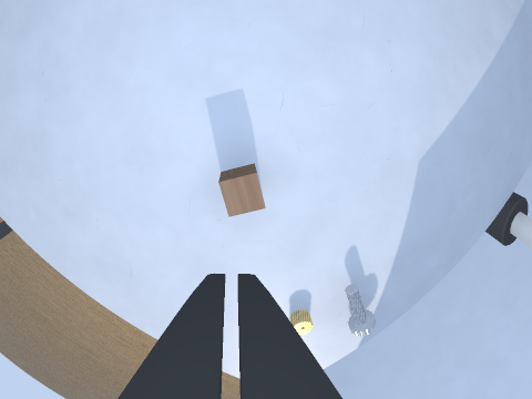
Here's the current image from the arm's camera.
Q1. Gripper needs to face the gear at (302,321). What's the shift across and up/down in centimeters? No need to be exact.
A1. right 8 cm, down 17 cm

Q2. Gripper-to-bolt at (361,320) alignment offset, please. (in centimeters) No need to be exact.
A2. right 17 cm, down 18 cm

Q3. How should I move, left or right, to get my gripper in line with the spot at pixel (51,186)?
A3. left

Q4. Report the horizontal and vertical correction that brings the gripper in line with the spot at pixel (183,119). (in centimeters) No need to be exact.
A4. left 4 cm, up 6 cm

Q5. In the left-right direction, how far is the spot at pixel (165,223) from the fingers in centimeters? No need to be exact.
A5. left 7 cm

